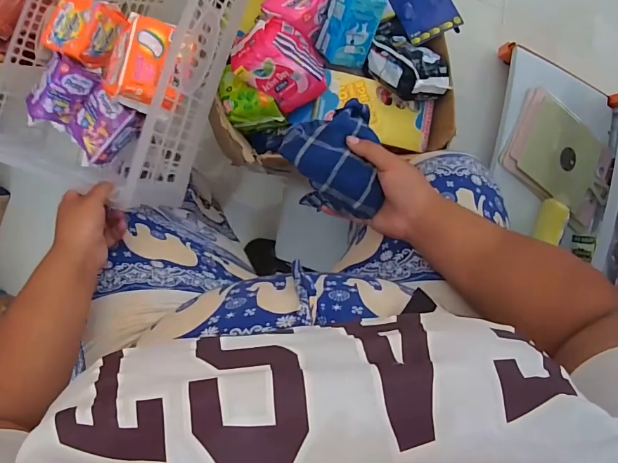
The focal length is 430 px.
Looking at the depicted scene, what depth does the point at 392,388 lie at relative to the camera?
18.7cm

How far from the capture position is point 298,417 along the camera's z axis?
0.174 meters

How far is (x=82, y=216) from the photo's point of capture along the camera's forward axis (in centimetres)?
41.7

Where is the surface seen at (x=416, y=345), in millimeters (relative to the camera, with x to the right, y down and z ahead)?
(56, 57, 211)

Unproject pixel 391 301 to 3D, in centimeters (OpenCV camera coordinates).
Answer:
(7.1, 5.8, 35.8)

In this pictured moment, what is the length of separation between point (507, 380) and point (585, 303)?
0.639 ft

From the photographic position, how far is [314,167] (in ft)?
1.513

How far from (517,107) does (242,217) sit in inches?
28.30

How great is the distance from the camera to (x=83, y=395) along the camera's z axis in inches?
7.37

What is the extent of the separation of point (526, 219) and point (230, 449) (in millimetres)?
973

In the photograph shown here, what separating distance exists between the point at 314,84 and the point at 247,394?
1.793ft

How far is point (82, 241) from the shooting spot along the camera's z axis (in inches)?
15.78

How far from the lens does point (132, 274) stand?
1.540 feet

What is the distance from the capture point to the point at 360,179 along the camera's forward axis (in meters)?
0.461

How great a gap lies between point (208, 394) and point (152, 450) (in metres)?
0.037

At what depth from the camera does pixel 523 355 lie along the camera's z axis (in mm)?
199

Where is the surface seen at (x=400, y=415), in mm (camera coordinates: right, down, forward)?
(42, 78, 172)

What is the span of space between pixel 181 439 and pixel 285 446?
0.044 metres
